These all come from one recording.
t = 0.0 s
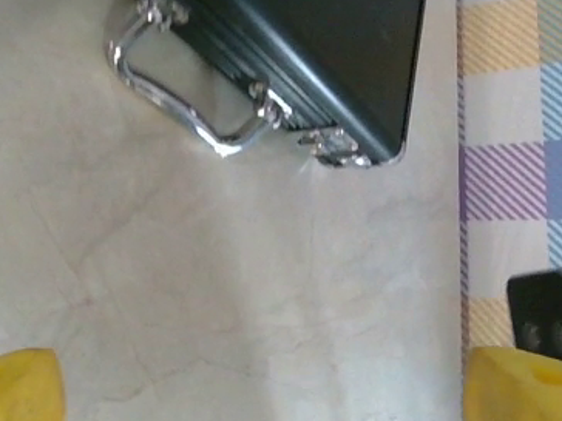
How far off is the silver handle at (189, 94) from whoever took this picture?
32.5 cm.

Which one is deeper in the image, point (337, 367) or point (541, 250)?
Point (541, 250).

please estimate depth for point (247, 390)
36.8 cm.

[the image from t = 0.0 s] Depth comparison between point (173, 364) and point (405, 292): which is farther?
Point (405, 292).

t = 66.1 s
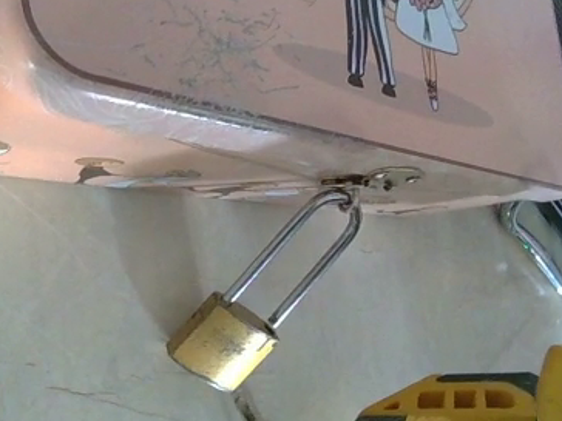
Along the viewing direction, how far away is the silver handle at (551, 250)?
42.4 cm.

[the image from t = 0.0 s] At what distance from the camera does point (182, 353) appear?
32.4 cm.

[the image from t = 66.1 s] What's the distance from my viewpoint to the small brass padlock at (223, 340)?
20.4 cm.

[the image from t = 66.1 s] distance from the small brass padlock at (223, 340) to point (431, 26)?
12.4 cm.

